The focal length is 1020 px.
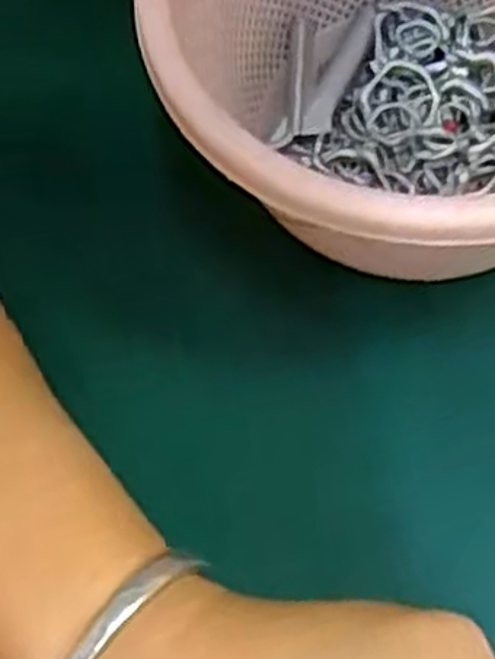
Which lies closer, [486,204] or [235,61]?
[486,204]

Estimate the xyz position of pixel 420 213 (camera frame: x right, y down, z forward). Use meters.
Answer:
(0.038, -0.026, 0.223)

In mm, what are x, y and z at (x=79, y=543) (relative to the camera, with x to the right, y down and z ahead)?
(-35, 45, 224)

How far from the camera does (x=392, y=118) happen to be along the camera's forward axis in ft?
1.068

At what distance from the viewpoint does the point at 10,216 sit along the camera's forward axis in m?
0.332

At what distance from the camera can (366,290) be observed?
303mm

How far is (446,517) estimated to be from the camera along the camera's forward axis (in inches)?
11.34

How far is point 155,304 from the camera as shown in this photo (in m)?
0.322

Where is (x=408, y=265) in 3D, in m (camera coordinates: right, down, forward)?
(0.048, -0.019, 0.299)

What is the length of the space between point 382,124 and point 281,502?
0.125 m

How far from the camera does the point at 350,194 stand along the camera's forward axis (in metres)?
0.226

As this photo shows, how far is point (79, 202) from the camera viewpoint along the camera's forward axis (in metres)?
0.326

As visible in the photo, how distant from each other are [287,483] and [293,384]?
2.9 cm

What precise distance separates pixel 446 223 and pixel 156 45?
0.084 m

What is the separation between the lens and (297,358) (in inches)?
12.04

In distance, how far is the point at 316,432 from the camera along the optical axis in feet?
0.986

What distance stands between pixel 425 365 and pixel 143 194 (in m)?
0.103

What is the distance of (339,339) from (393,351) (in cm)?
1.6

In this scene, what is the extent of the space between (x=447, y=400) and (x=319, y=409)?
0.038 meters
